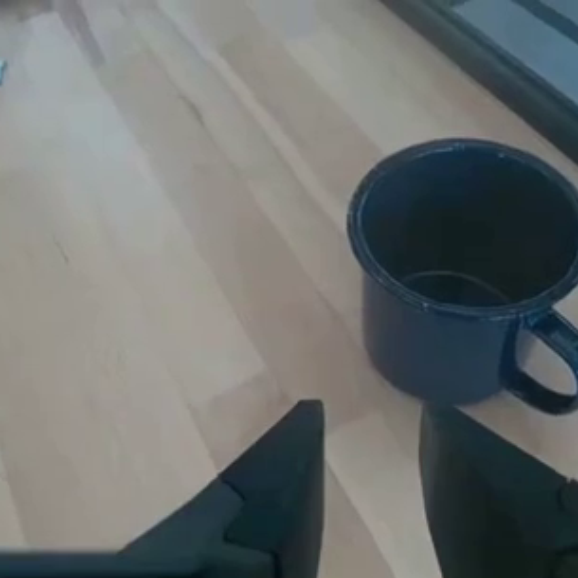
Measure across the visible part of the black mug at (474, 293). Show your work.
Real size ≈ 12.4 cm
Edges: (464, 139), (482, 398)
Size in the image = sqrt((482 - 464)^2 + (398 - 139)^2) = 260 px
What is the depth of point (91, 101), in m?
0.46
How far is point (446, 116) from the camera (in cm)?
43.6
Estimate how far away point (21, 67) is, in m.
0.49
